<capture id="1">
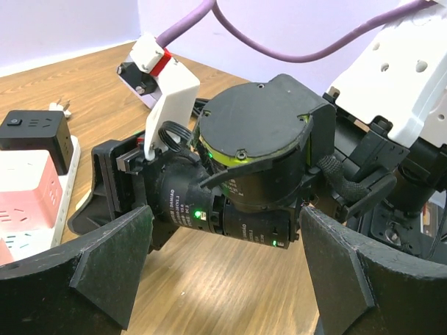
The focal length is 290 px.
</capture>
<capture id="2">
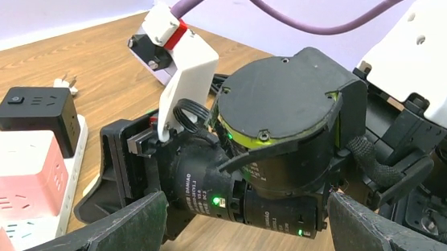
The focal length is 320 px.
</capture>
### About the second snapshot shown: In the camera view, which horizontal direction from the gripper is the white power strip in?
left

